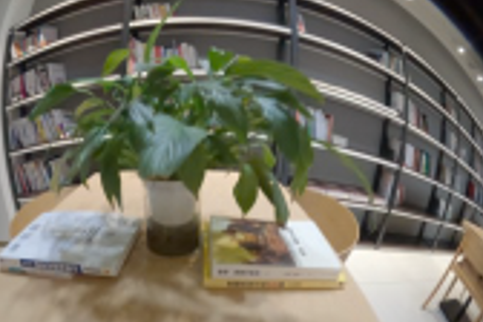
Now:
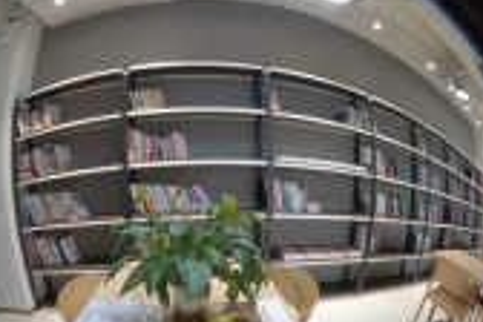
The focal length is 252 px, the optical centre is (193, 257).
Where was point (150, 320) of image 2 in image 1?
[109, 238]
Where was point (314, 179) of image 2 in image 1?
[341, 112]
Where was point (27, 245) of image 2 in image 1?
[15, 171]
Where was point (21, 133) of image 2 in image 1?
[13, 58]
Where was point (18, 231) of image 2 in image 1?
[6, 157]
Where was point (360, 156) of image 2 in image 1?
[392, 101]
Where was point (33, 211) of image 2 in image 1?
[21, 134]
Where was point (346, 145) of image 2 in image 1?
[377, 87]
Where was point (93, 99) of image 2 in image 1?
[94, 17]
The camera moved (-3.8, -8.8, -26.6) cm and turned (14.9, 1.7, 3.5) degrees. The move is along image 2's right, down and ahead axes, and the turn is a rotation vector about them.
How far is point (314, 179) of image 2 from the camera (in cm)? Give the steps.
Same point in image 1: (341, 112)
Lens distortion: too large to triangulate
Estimated depth ≈ 207.3 cm
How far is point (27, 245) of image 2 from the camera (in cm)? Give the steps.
Same point in image 1: (15, 171)
Lens distortion: too large to triangulate
Estimated depth ≈ 201.8 cm
